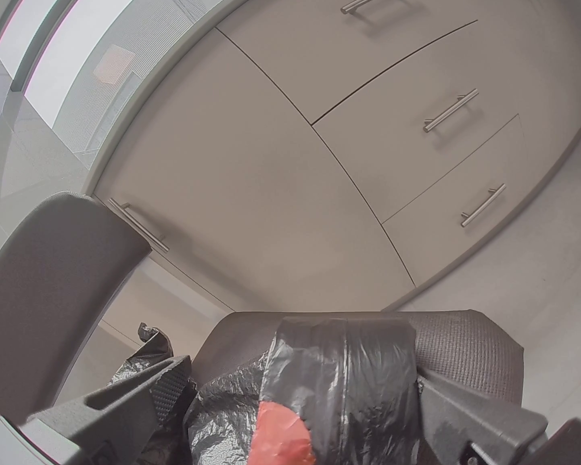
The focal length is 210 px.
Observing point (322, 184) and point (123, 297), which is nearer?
point (322, 184)

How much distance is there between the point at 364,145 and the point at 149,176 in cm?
37.0

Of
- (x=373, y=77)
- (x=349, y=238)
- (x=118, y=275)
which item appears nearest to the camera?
(x=118, y=275)

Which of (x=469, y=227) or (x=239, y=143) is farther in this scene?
(x=469, y=227)

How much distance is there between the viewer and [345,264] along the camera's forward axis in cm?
42.1

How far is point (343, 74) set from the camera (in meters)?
0.278

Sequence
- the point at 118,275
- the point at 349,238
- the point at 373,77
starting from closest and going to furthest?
the point at 118,275 → the point at 373,77 → the point at 349,238

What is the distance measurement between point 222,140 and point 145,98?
0.499ft

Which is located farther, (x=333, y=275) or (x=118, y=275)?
(x=333, y=275)

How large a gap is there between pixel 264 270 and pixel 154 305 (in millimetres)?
307

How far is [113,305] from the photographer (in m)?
0.445

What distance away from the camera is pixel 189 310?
44.2 centimetres

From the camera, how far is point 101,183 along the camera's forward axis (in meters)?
0.309

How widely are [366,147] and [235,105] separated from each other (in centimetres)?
21.7

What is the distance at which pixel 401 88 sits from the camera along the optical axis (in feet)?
0.940

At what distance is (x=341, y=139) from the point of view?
0.321 metres

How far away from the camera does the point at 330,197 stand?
360 mm

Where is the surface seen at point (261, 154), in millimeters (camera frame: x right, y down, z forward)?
(-45, -125, 323)

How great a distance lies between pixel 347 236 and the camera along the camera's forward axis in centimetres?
39.4

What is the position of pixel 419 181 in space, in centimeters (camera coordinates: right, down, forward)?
(24.3, -10.0, 35.6)

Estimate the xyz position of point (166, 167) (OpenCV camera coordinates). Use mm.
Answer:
(-209, -114, 315)

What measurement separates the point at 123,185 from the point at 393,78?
500 mm

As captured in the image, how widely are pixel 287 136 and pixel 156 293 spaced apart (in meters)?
0.441
